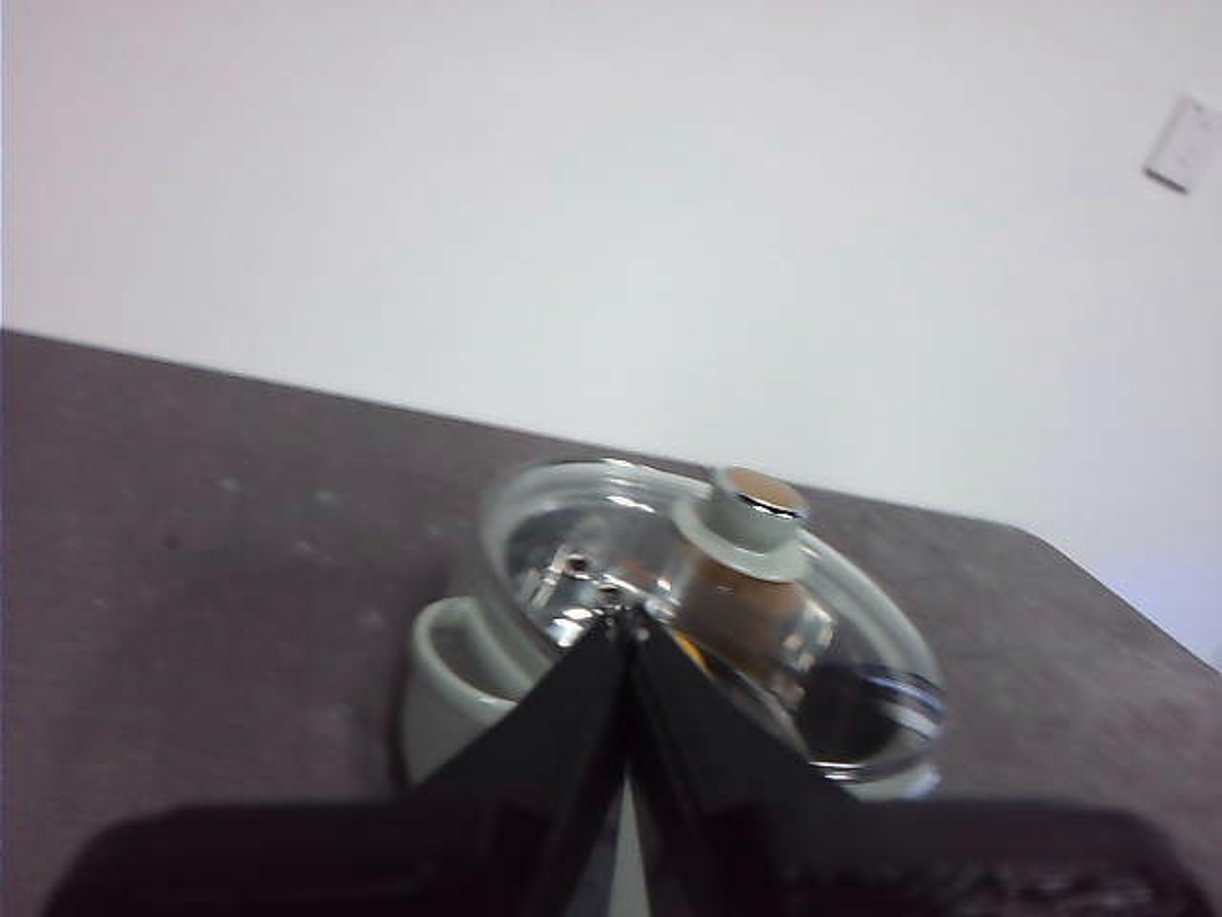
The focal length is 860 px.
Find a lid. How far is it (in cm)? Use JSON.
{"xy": [787, 625], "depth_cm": 45.9}
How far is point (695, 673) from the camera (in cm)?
10.4
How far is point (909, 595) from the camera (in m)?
0.851
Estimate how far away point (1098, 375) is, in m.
1.111
